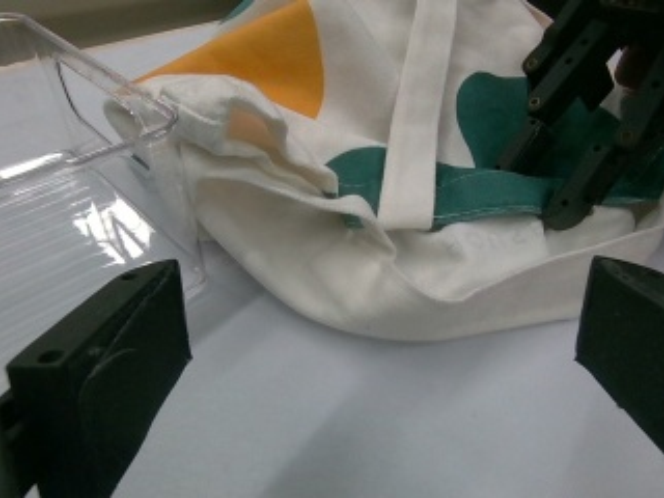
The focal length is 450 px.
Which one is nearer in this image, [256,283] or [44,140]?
[256,283]

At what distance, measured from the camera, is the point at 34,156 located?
271 mm

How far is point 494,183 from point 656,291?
133 mm

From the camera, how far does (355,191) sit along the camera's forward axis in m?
0.198

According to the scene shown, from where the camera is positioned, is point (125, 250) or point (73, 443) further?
point (125, 250)

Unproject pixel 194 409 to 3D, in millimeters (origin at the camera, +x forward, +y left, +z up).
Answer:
(157, 48, -56)

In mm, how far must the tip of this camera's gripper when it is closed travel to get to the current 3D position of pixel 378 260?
64

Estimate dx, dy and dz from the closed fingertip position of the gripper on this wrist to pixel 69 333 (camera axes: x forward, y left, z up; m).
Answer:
(-0.046, 0.050, -0.005)

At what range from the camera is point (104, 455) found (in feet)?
0.219

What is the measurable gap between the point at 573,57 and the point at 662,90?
47 mm

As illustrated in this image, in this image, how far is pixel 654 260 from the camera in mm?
226

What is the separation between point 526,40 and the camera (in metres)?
0.286

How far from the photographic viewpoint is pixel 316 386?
0.166 meters

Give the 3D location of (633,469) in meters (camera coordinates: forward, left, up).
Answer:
(0.148, -0.101, -0.074)

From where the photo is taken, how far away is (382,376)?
17.0cm

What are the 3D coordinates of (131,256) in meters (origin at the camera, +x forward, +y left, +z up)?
(0.209, 0.093, -0.003)

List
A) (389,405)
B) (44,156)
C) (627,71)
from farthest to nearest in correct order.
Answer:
(44,156)
(627,71)
(389,405)

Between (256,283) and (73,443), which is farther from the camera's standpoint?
(256,283)

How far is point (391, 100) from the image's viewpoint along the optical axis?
0.224 m

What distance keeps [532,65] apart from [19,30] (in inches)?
10.07

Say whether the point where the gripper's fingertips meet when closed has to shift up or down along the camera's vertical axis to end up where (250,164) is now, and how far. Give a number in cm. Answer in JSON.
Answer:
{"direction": "up", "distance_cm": 3.9}

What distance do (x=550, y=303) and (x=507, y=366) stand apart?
0.034 m

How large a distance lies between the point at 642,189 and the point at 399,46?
5.47 inches

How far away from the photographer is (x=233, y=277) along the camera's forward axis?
0.672 feet

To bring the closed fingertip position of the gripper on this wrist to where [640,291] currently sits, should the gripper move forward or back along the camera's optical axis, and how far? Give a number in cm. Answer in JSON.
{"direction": "back", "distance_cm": 4.0}

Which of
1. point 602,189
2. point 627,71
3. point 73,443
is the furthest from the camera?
point 627,71

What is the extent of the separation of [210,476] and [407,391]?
7.3cm
